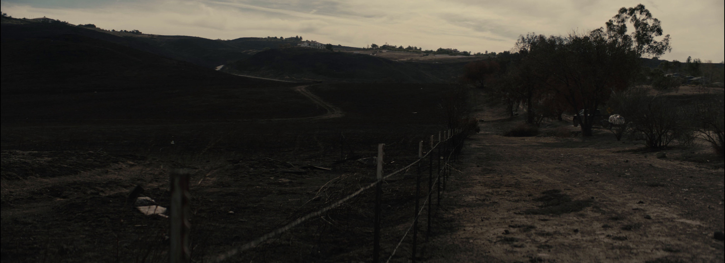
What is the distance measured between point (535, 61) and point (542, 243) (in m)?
23.4

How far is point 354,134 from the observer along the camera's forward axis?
92.5 ft

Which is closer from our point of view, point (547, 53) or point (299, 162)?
point (299, 162)

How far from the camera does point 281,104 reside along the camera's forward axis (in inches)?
1833

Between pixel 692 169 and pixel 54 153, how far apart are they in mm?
19936

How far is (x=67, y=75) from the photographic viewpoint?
5678 cm

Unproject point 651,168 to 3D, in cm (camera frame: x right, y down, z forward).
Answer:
(824, 106, 1284)

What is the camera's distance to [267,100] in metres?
49.0

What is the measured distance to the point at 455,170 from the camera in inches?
614

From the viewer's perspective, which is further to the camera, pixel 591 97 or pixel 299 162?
pixel 591 97

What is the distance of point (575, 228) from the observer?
25.0 feet

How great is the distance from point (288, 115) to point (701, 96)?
30030 mm

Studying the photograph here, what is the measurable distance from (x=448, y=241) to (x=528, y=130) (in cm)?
2534

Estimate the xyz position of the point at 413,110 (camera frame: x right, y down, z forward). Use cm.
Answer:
(547, -229, 4831)

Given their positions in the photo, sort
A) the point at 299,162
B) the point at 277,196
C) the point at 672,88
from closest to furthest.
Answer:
the point at 277,196, the point at 299,162, the point at 672,88

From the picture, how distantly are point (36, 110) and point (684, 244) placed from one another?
1674 inches

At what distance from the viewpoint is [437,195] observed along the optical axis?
10.0 m

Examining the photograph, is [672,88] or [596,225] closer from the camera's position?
[596,225]

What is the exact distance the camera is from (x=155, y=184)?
13.9 m

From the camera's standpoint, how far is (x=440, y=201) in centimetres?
1071

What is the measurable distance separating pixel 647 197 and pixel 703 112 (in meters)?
6.33

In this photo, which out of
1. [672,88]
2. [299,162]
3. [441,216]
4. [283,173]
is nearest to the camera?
[441,216]

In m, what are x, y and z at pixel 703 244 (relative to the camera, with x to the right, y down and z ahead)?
(4.57, 1.51, 6.04)
